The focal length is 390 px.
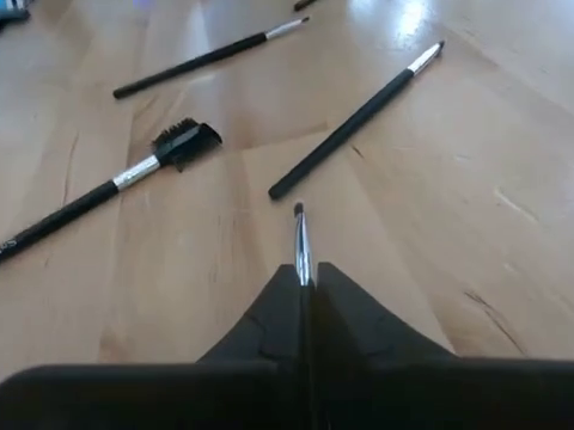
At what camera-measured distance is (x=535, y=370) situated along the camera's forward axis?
3.8 cm

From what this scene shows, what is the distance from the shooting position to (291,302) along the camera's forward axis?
8.2cm

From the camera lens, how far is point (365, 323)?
0.074 metres

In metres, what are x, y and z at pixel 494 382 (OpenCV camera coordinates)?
(0.019, 0.016, 0.037)

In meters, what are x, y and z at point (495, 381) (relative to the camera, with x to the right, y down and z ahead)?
(0.019, 0.016, 0.037)

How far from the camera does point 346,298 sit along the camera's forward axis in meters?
0.085

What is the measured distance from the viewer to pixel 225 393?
0.035 m

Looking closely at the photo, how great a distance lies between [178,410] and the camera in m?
0.035

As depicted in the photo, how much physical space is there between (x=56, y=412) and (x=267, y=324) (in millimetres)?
40

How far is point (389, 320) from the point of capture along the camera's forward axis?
0.245 ft

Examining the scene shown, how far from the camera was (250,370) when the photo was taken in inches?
1.41

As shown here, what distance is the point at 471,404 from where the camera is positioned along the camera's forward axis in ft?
0.124

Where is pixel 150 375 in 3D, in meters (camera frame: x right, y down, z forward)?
(-0.013, 0.015, 0.035)
